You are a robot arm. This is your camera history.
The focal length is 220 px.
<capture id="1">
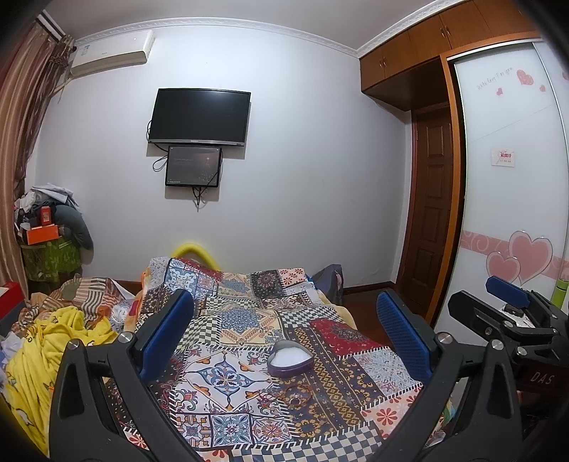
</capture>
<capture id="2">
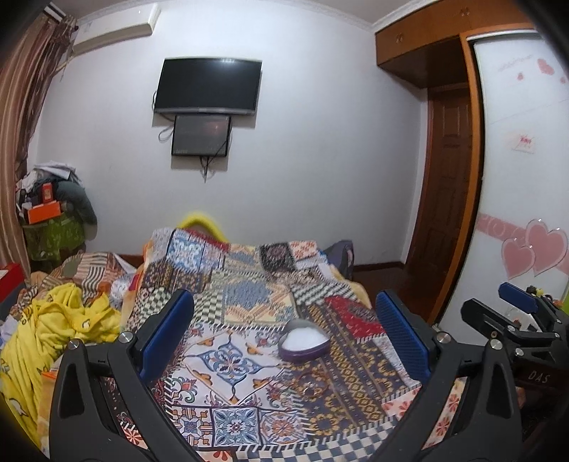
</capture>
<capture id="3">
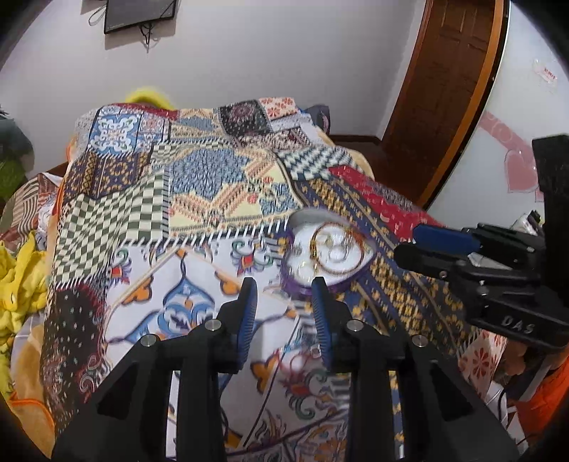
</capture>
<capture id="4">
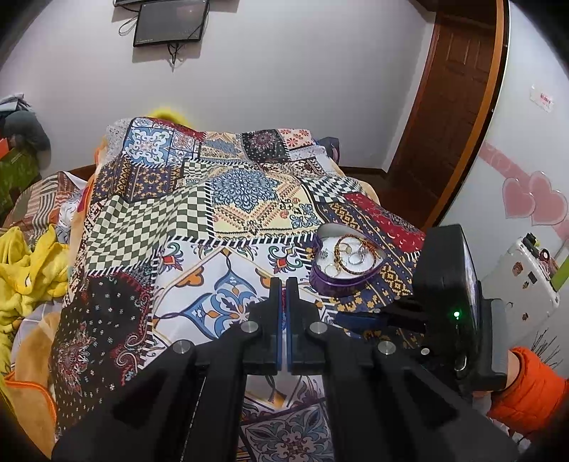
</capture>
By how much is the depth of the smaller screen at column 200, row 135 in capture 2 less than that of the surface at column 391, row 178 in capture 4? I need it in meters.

0.79 m

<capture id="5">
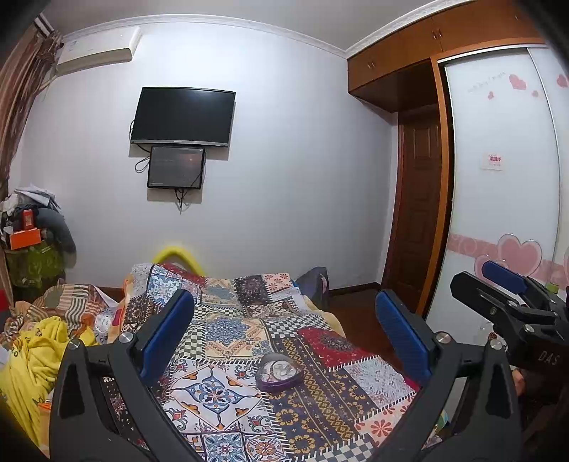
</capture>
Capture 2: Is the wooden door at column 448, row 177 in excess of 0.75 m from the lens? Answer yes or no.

yes

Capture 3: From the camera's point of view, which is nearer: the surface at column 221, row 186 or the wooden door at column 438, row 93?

the surface at column 221, row 186

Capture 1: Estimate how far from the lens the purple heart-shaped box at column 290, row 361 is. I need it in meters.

0.42 m

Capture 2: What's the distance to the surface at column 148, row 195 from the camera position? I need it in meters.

1.38 m

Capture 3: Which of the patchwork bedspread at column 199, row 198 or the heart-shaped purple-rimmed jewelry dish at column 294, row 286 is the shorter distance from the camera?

the heart-shaped purple-rimmed jewelry dish

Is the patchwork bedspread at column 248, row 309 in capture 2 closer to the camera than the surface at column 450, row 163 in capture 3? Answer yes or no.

yes

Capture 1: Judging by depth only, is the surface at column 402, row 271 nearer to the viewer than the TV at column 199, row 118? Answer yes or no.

no

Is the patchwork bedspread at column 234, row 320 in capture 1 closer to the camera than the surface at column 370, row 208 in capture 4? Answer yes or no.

no

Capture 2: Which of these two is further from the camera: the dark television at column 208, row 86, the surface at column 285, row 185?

the surface at column 285, row 185

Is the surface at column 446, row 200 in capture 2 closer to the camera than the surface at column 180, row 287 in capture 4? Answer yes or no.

no

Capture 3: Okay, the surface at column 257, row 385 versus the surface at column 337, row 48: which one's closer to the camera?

the surface at column 257, row 385

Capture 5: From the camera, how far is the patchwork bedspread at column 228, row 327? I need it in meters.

0.56 m

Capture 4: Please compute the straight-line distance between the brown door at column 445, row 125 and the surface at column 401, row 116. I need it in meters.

0.53 m

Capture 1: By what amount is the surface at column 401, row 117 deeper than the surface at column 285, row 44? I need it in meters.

0.52 m

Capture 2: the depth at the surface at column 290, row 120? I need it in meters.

1.52 m

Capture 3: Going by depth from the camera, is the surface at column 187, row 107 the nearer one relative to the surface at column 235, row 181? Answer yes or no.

no

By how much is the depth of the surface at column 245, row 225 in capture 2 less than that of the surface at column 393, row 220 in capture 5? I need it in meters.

0.50 m

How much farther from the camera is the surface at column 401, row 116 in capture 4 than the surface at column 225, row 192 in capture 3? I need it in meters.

1.50 m

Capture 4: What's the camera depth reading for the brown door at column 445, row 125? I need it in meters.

1.36 m

